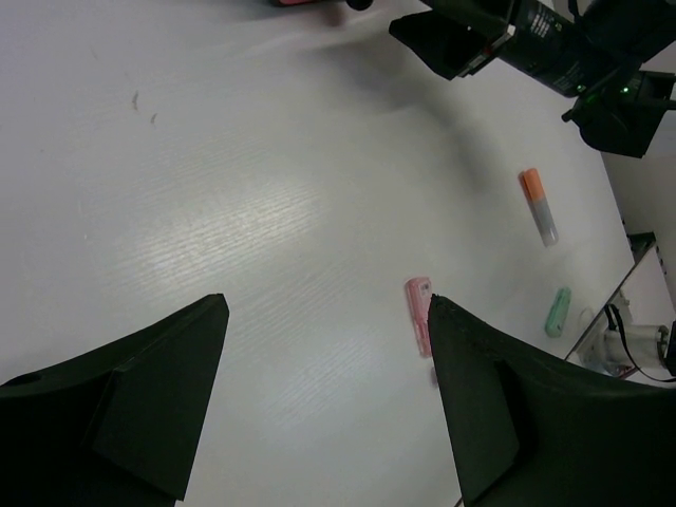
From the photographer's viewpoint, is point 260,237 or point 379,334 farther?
point 379,334

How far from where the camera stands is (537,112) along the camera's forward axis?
64.3cm

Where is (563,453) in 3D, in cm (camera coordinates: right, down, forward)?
(3.3, 2.9, 6.0)

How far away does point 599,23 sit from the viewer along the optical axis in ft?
1.142

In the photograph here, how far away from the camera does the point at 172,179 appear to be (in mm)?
313

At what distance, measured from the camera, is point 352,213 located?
0.408 metres

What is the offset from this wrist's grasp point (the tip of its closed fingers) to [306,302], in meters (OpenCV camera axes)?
(-0.024, 0.024, 0.217)

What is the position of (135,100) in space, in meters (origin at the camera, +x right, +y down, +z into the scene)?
(-0.153, -0.113, 0.304)

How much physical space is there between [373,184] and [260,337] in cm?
19.4

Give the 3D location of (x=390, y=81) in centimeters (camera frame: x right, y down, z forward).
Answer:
(5.4, -19.3, 46.2)

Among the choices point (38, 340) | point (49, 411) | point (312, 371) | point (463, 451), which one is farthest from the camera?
point (312, 371)

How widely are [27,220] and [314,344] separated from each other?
0.747 ft

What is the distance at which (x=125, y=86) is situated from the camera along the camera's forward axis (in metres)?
0.301

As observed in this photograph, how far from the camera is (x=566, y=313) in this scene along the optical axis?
602mm

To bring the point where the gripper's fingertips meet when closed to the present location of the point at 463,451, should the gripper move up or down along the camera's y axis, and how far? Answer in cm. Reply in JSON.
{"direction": "down", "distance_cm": 3.4}

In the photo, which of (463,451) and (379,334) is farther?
(379,334)

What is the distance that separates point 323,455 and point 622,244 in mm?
708

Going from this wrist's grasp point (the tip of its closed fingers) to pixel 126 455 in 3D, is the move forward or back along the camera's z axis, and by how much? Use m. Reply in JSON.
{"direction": "back", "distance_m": 0.066}

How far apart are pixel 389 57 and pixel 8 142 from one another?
0.368 m

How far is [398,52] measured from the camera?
0.476 metres

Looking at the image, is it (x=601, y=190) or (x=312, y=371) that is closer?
(x=312, y=371)

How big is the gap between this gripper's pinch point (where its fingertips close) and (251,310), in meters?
0.200

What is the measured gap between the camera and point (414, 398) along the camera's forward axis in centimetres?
42.5

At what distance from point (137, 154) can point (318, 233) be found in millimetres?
161

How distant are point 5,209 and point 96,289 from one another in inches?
2.78

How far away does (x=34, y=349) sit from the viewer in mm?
252

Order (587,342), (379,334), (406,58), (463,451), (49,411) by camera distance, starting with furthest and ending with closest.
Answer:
(587,342) > (406,58) > (379,334) > (463,451) > (49,411)
